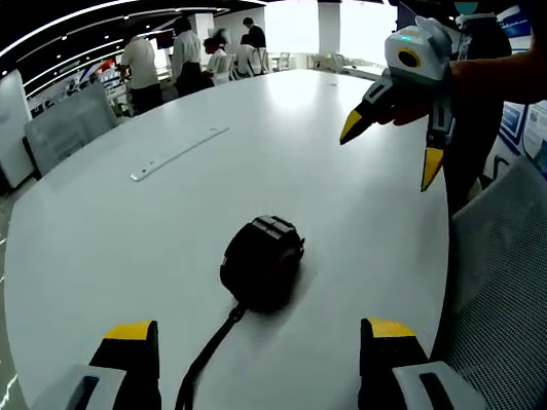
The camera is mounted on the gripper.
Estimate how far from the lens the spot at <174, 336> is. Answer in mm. The spot at <174, 336> sits about 184 mm away.
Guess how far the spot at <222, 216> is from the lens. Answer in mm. About 318 mm.
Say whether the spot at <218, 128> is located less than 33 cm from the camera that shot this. No
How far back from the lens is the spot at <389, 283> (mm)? Maybe 228 mm.
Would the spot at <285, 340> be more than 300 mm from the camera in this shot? No
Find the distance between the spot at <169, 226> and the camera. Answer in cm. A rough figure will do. The depth is 30 cm.
